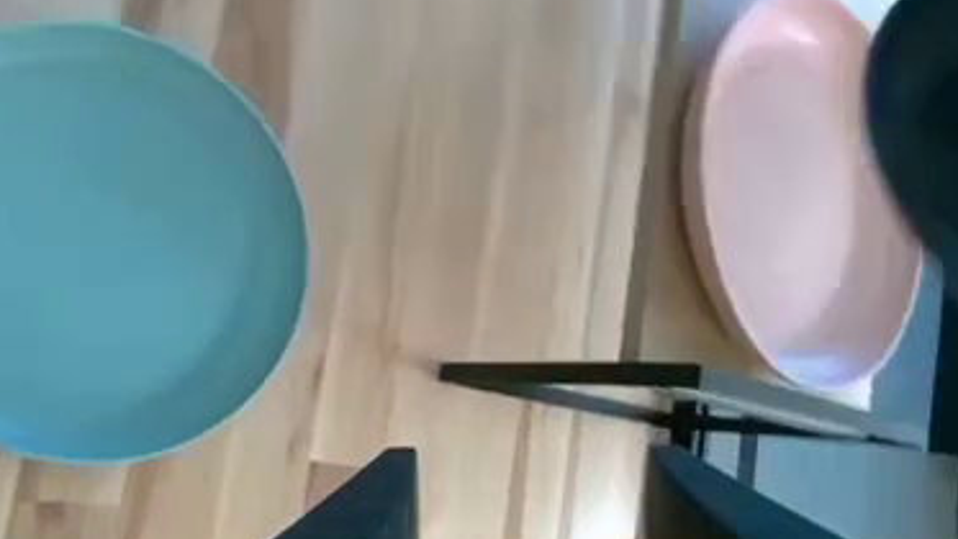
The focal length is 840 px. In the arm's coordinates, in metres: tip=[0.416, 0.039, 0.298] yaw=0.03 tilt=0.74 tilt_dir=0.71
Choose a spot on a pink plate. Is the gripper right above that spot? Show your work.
Pink plate: at (805, 250)
Spot straight below the gripper: (80, 425)
Offset right in the image ≈ 0.319 m
Offset up in the image ≈ 0.090 m
Image right, in the arm's axes = (cos(yaw), sin(yaw)) = (cos(0.03), sin(0.03)) = (1.000, 0.030)
Image up, in the arm's axes = (-sin(yaw), cos(yaw)) = (-0.030, 1.000)
Move = offset right × image right + offset up × image up = 0.319 × (1.000, 0.030) + 0.090 × (-0.030, 1.000) = (0.316, 0.100) m
Target = tip + move = (0.416, 0.039) + (0.316, 0.100) = (0.732, 0.139) m
Distance to move = √(0.316² + 0.100²) = 0.331 m
Lined up (within 0.02 m)? 0.331 ≥ 0.02, so no
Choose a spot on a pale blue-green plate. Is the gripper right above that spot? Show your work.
Pale blue-green plate: at (75, 214)
Spot straight below the gripper: (80, 425)
Offset right in the image ≈ -0.005 m
Offset up in the image ≈ 0.091 m
Image right, in the arm's axes = (cos(yaw), sin(yaw)) = (cos(0.03), sin(0.03)) = (1.000, 0.030)
Image up, in the arm's axes = (-sin(yaw), cos(yaw)) = (-0.030, 1.000)
Move = offset right × image right + offset up × image up = -0.005 × (1.000, 0.030) + 0.091 × (-0.030, 1.000) = (-0.008, 0.091) m
Target = tip + move = (0.416, 0.039) + (-0.008, 0.091) = (0.408, 0.130) m
Distance to move = √((-0.008)² + 0.091²) = 0.091 m
Lined up (within 0.02 m)? 0.091 ≥ 0.02, so no
